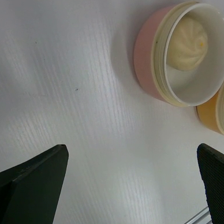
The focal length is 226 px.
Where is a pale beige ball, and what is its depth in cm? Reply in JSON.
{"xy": [186, 37], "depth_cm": 23.9}
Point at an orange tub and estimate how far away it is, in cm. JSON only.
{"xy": [212, 114], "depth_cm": 31.7}
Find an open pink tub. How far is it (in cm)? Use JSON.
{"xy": [143, 51], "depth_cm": 23.9}
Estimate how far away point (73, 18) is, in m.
0.217
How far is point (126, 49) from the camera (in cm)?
25.6
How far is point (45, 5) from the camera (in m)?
0.201
